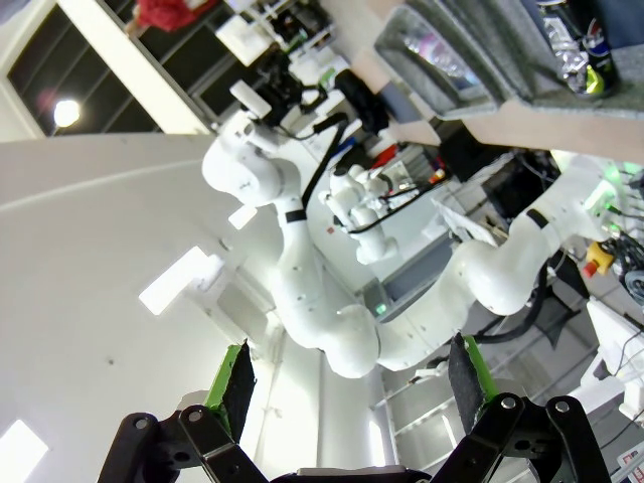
Do you think the spot at (84, 262) or the spot at (131, 81) is closer to the camera? Use a full sentence. Out of the spot at (84, 262) and the spot at (131, 81), closest to the camera is the spot at (84, 262).
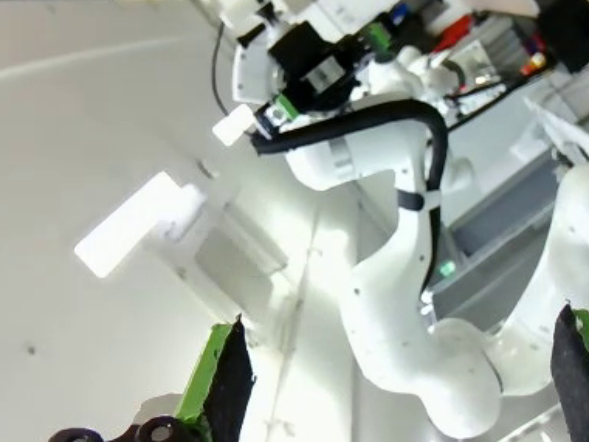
Do you think the spot at (182, 186) or the spot at (33, 154) is closer to the camera? Use a full sentence. Out of the spot at (182, 186) and the spot at (33, 154), closest to the camera is the spot at (33, 154).
